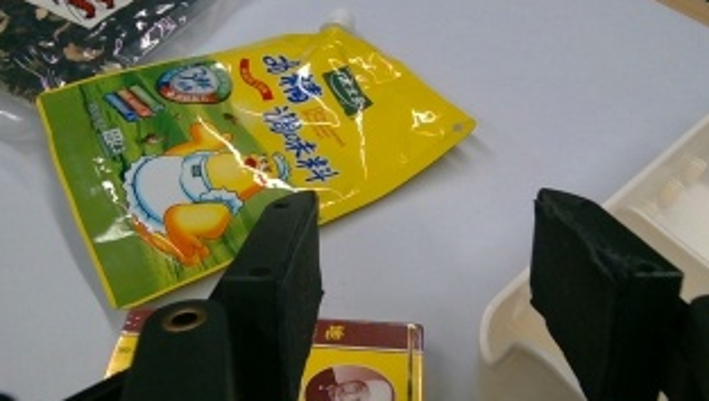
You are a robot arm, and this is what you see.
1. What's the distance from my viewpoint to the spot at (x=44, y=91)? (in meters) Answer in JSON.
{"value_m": 0.285}
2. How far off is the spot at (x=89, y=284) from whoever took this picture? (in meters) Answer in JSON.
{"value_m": 0.239}
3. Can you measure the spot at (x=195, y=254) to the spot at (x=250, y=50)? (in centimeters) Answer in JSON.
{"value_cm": 14.7}
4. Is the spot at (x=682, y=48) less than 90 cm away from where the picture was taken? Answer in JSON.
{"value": true}
